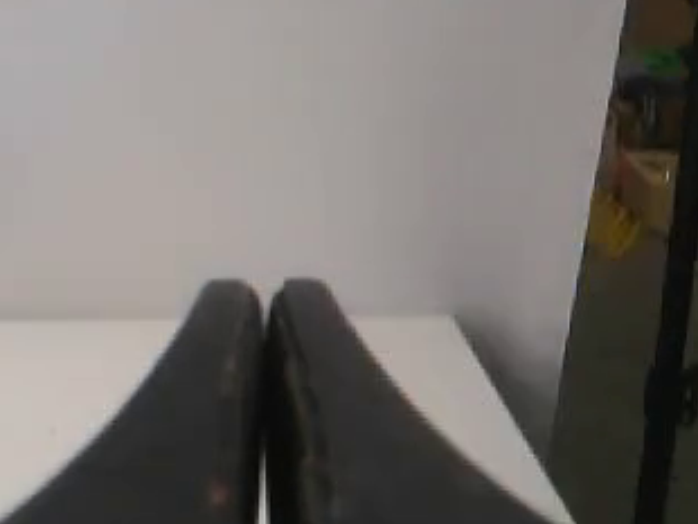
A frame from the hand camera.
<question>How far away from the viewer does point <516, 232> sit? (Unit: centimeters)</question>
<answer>75.4 centimeters</answer>
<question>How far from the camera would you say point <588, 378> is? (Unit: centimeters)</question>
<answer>237.3 centimeters</answer>
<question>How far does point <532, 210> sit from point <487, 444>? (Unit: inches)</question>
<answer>6.2 inches</answer>
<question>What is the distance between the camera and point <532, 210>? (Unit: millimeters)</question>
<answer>746 millimeters</answer>
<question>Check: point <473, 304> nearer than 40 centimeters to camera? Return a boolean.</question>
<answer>false</answer>
